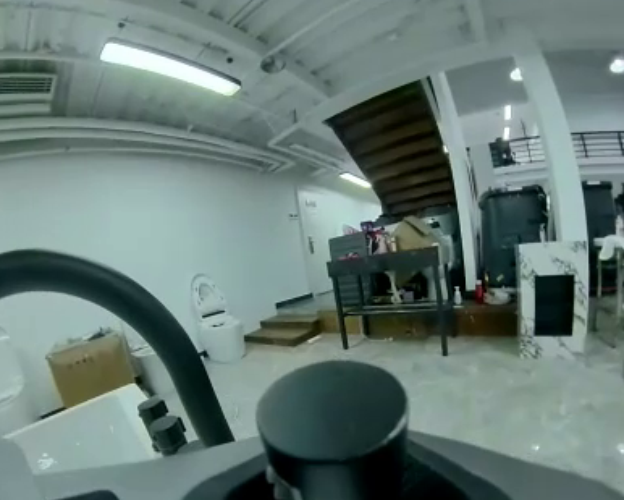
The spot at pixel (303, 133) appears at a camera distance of 3520 mm.
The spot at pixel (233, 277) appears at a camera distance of 3271 mm.
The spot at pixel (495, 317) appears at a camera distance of 1648 mm.
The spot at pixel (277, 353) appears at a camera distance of 2417 mm.
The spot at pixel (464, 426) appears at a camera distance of 772 mm.
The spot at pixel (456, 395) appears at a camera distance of 1016 mm.
